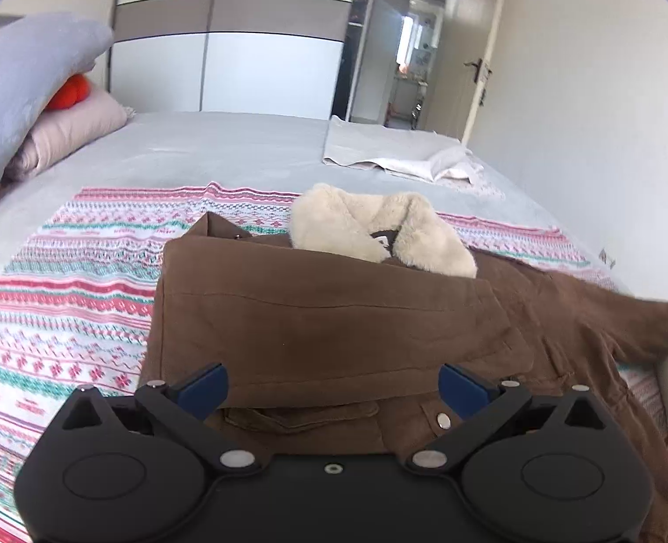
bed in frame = Yes.
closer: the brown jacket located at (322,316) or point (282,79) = The brown jacket located at (322,316).
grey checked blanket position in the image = Not found.
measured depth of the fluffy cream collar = 0.462 m.
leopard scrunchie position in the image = No leopard scrunchie in view.
